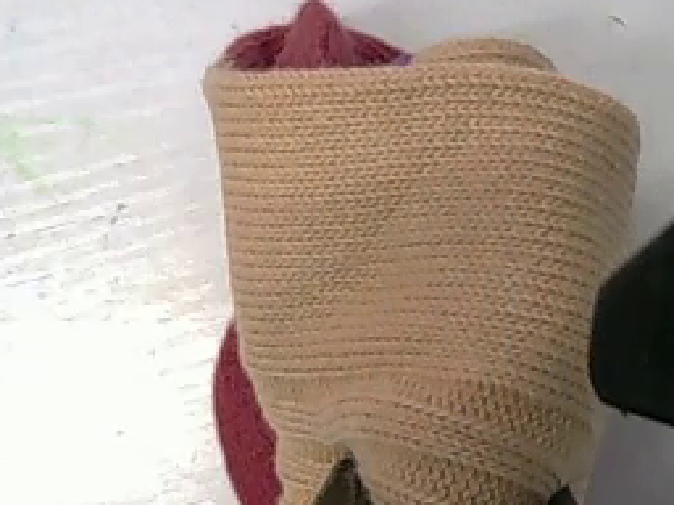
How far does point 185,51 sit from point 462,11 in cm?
5.0

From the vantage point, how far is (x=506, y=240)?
0.418 feet

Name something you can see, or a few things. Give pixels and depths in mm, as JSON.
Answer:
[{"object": "tan sock", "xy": [419, 259], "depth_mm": 132}]

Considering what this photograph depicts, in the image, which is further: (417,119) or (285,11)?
(285,11)

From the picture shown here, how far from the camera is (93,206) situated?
0.19m

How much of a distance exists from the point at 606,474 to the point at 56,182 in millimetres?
109

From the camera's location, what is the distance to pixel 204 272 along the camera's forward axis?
186 mm

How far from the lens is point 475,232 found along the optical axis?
129 millimetres

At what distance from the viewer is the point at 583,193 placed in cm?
12.9

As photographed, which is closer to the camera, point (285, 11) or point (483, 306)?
point (483, 306)

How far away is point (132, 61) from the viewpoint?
0.19 meters

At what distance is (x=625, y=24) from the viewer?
0.629 ft

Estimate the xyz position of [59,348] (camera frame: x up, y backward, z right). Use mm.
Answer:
(-17, -185, -47)

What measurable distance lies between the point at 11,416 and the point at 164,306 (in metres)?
0.03

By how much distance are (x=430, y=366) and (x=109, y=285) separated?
79mm

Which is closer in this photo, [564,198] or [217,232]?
[564,198]

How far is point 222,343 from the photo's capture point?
0.601 feet

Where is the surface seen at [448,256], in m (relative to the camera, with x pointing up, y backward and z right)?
(-0.001, -0.130, 0.014)
